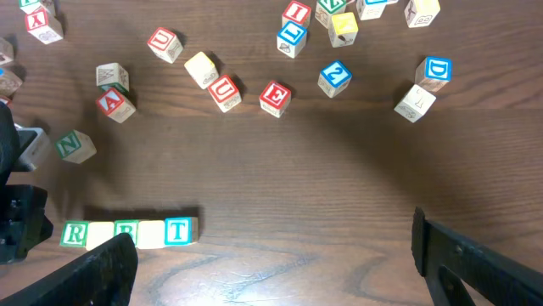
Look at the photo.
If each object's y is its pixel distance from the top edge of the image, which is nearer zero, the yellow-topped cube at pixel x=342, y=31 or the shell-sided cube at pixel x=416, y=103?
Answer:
the yellow-topped cube
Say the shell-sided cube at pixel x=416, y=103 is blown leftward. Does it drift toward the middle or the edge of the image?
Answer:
the middle
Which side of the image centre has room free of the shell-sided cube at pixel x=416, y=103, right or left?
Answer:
left
